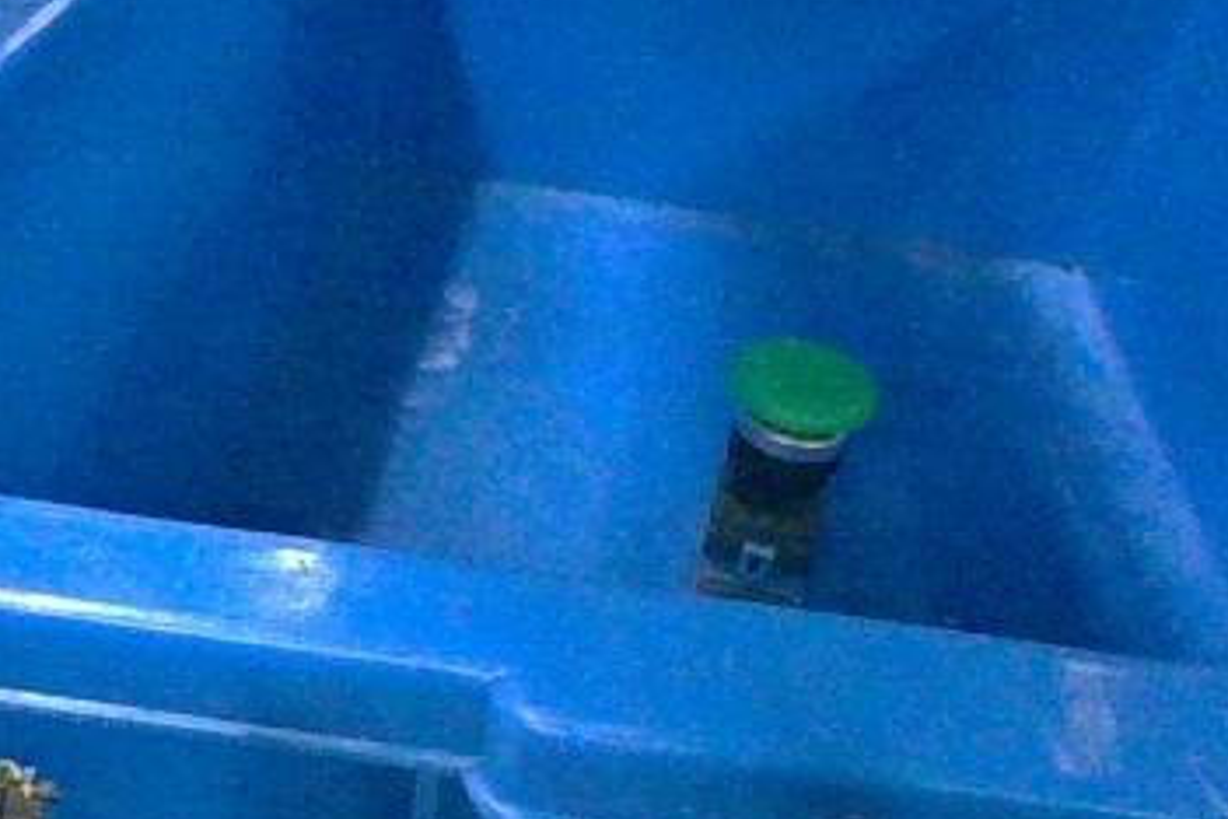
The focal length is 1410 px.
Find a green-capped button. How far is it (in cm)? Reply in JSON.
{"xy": [795, 393], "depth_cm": 35.9}
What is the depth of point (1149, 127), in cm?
56.2
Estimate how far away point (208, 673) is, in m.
0.139
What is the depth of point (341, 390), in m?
0.486
